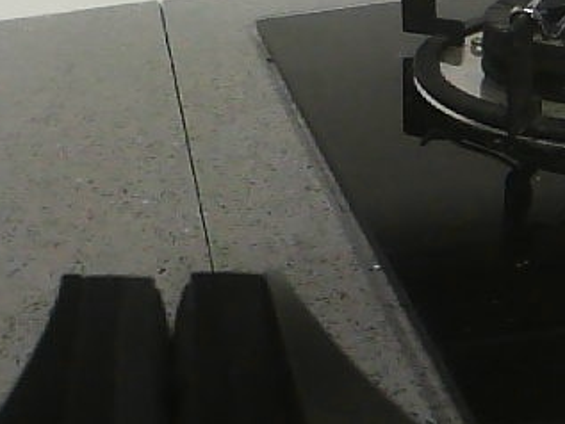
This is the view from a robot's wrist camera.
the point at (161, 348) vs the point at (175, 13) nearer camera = the point at (161, 348)
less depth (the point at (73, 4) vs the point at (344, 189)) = the point at (344, 189)
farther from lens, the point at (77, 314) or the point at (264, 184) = the point at (264, 184)
